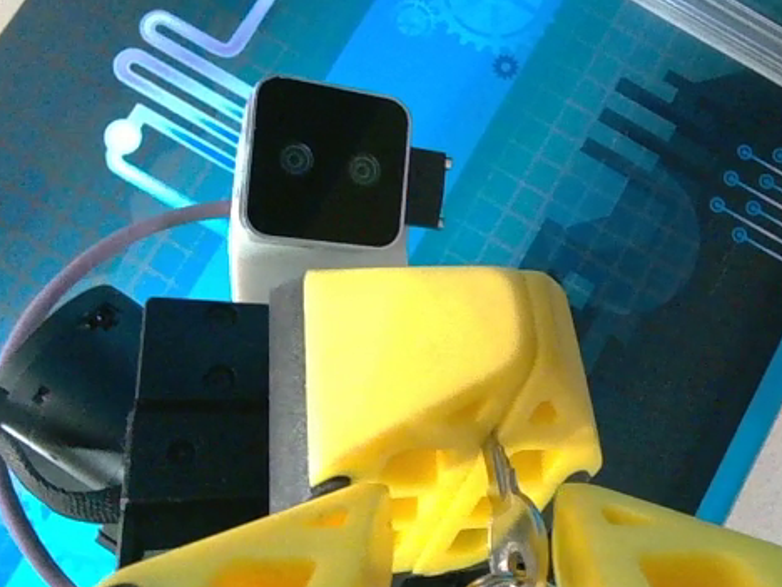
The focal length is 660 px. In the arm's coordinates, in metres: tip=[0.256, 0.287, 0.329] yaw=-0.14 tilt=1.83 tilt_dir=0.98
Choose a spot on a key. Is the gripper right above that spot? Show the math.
Key: at (505, 522)
Going straight down, the gripper lands at: (471, 517)
Gap right in the image ≈ 0.000 m
Gap up in the image ≈ 0.004 m
Image right, in the arm's axes = (cos(yaw), sin(yaw)) = (cos(-0.14), sin(-0.14)) = (0.990, -0.140)
Image up, in the arm's axes = (-sin(yaw), cos(yaw)) = (0.140, 0.990)
Move = gap right × image right + gap up × image up = 0.000 × (0.990, -0.140) + 0.004 × (0.140, 0.990) = (0.001, 0.004) m
Target = tip + move = (0.256, 0.287) + (0.001, 0.004) = (0.257, 0.291) m
Distance to move = √(0.001² + 0.004²) = 0.004 m
Lined up (within 0.02 m)? 0.004 < 0.02, so yes
